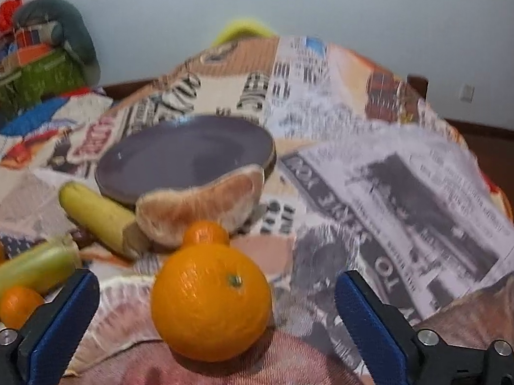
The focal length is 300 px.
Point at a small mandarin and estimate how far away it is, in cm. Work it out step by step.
Pixel: (205, 235)
Endpoints: (183, 234), (226, 231)
Span in pixels = sqrt((226 - 183)^2 + (234 - 231)^2) = 43 px
Physical span ≈ 3.1 cm
Distance = focal length * physical span / span in pixels = 300 * 3.1 / 43 = 21.6 cm
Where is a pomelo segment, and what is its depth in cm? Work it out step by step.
Pixel: (199, 202)
Endpoints: (138, 227), (261, 194)
Span in pixels = sqrt((261 - 138)^2 + (227 - 194)^2) = 127 px
Physical span ≈ 9.8 cm
Distance = focal length * physical span / span in pixels = 300 * 9.8 / 127 = 23.1 cm
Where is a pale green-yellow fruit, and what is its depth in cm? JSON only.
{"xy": [23, 275], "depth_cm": 19.0}
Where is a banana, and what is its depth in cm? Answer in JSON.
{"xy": [99, 215], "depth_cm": 23.9}
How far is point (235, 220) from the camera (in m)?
0.235
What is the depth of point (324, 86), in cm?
50.7
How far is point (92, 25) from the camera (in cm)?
145.3
